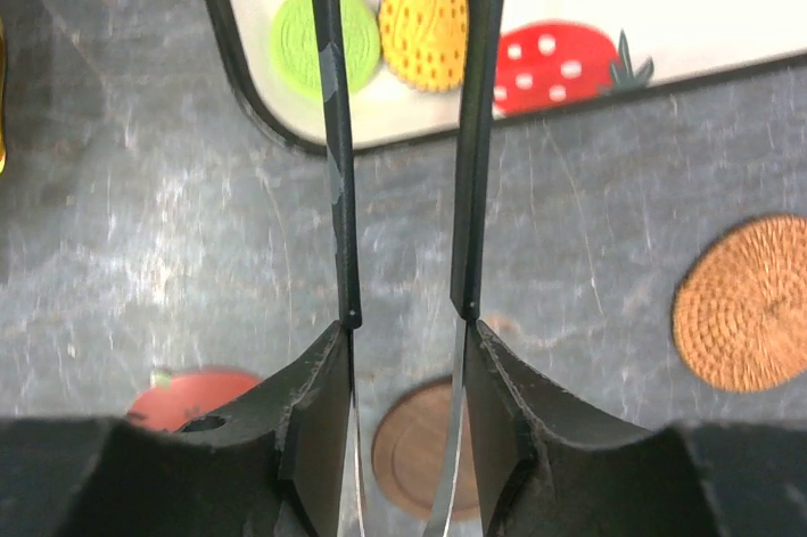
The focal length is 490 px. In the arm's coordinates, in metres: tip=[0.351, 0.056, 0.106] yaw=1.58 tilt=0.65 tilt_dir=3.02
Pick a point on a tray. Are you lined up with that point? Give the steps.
Tray: pixel (586, 51)
Spot straight below the gripper: (394, 262)
Gap right in the image ≈ 0.087 m
Gap up in the image ≈ 0.095 m
Image right, in the arm's axes = (cos(yaw), sin(yaw)) = (cos(1.58), sin(1.58)) = (-0.009, 1.000)
Image up, in the arm's axes = (-sin(yaw), cos(yaw)) = (-1.000, -0.009)
Move = gap right × image right + gap up × image up = 0.087 × (-0.009, 1.000) + 0.095 × (-1.000, -0.009) = (-0.096, 0.086) m
Target = tip + move = (0.351, 0.056) + (-0.096, 0.086) = (0.255, 0.142) m
Length of the move = √((-0.096)² + 0.086²) = 0.129 m
Lined up (within 0.02 m)? 0.129 ≥ 0.02, so no
